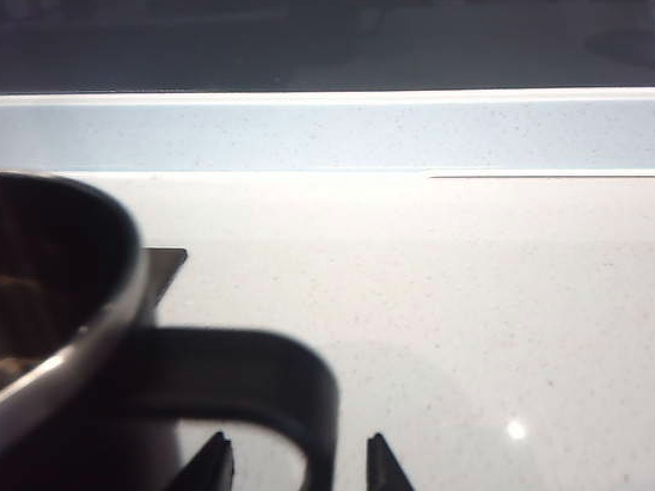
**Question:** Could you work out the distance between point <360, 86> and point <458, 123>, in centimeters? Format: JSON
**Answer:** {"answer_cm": 7.1}

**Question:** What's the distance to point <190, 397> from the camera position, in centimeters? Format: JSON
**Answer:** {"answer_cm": 7.4}

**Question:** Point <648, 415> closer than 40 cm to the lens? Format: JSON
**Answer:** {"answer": true}

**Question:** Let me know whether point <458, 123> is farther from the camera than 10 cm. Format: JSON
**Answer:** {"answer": true}

